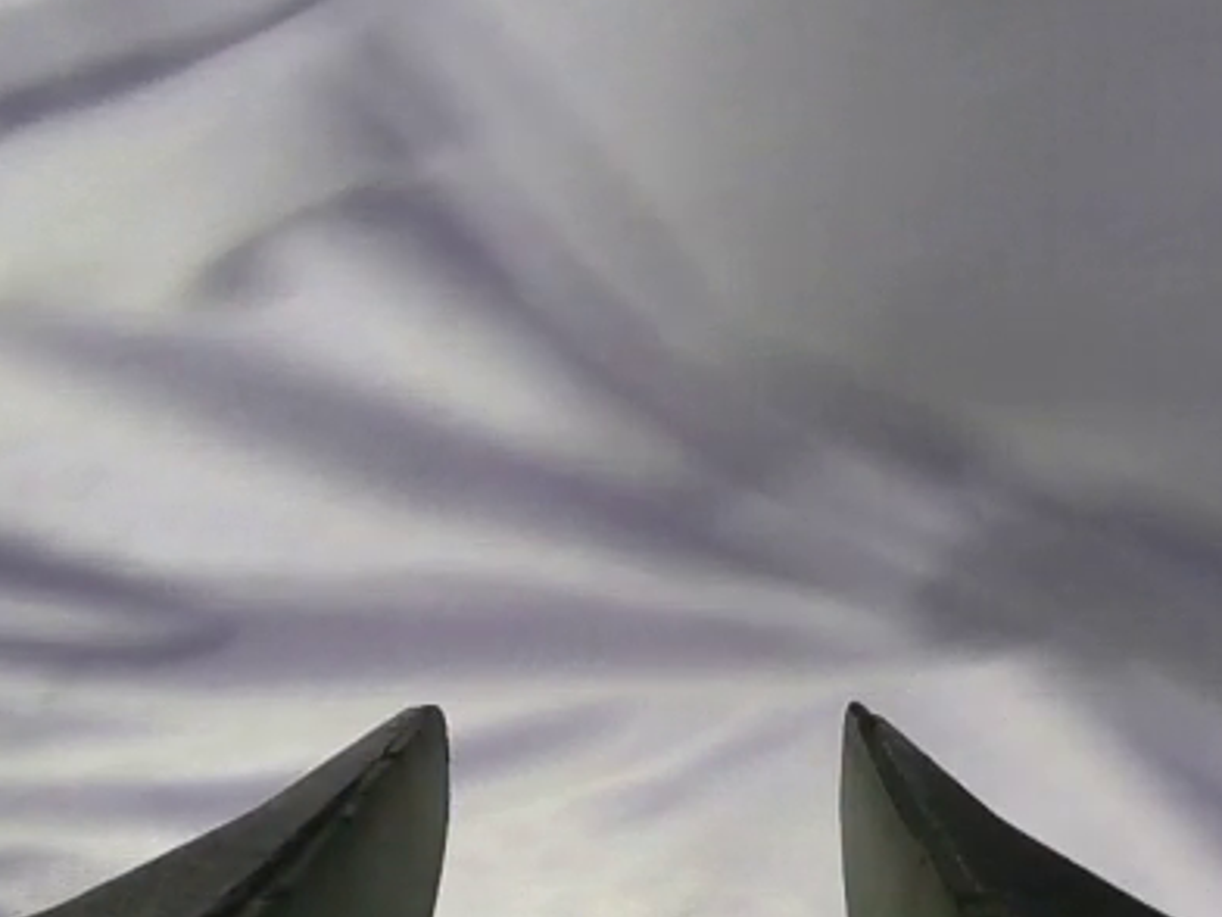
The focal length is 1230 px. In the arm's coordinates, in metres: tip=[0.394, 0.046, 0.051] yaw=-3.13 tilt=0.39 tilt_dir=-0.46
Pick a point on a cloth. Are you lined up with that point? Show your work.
Cloth: pixel (322, 319)
Going straight down, the gripper lands at: (735, 560)
Error right in the picture ~ -0.061 m
Error up in the picture ~ 0.029 m
Picture right, in the arm's axes = (cos(yaw), sin(yaw)) = (cos(-3.13), sin(-3.13)) = (-1.000, -0.012)
Picture up, in the arm's axes = (-sin(yaw), cos(yaw)) = (0.012, -1.000)
Move = error right * picture right + error up * picture up = -0.061 * (-1.000, -0.012) + 0.029 * (0.012, -1.000) = (0.061, -0.028) m
Target = tip + move = (0.394, 0.046) + (0.061, -0.028) = (0.455, 0.018) m
Distance to move = sqrt(0.061**2 + (-0.028)**2) = 0.067 m
Lined up (within 0.02 m)? 0.067 >= 0.02, so no
